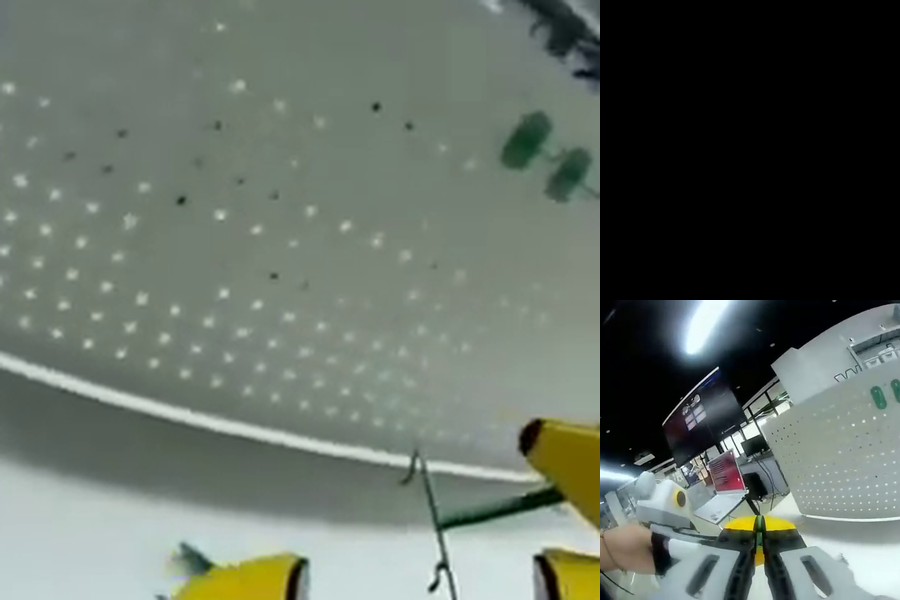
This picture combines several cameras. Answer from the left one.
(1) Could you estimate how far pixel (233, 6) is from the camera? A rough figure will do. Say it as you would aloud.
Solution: Twenty-five centimetres
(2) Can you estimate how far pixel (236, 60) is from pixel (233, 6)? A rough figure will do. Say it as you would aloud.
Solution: Three centimetres
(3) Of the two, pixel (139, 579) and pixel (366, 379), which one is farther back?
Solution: Pixel (366, 379)
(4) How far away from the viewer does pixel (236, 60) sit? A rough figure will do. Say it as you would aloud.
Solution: Twenty-seven centimetres
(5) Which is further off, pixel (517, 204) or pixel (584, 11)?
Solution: Pixel (584, 11)
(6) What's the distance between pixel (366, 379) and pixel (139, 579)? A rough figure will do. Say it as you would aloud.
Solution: Twenty-four centimetres
